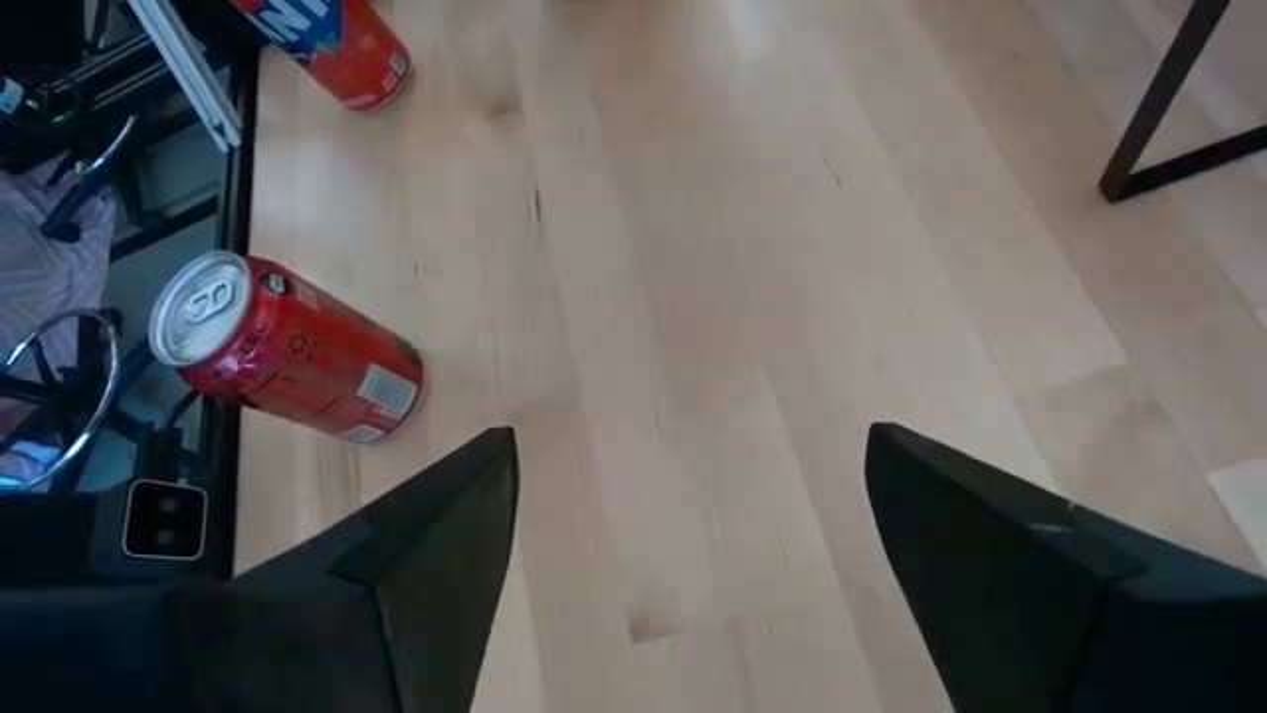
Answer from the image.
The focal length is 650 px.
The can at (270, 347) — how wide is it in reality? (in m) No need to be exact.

Around 0.06 m

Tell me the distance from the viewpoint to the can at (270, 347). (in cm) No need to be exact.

Around 27 cm

